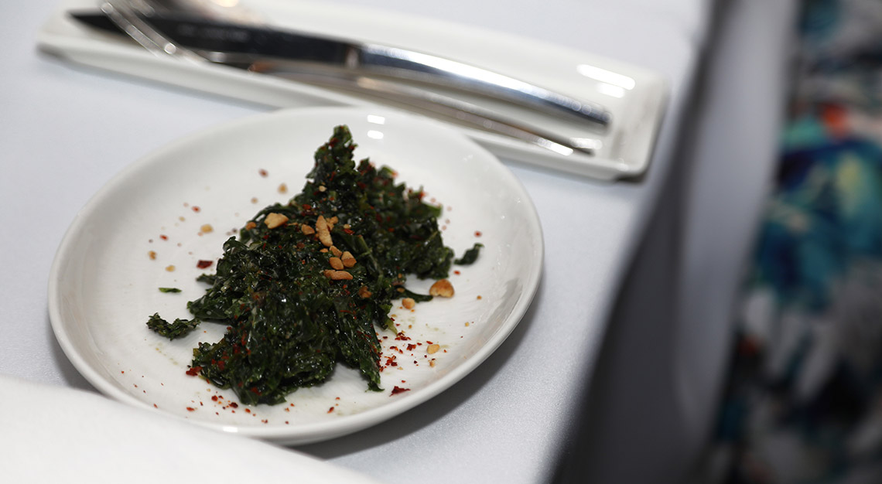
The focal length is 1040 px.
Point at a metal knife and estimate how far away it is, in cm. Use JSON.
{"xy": [347, 59], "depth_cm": 42.8}
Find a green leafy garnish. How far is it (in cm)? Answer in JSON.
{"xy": [314, 288], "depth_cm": 30.7}
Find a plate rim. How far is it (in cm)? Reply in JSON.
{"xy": [305, 427], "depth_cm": 27.4}
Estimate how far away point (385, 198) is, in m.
0.357
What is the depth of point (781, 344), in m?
0.563
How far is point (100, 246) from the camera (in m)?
0.336
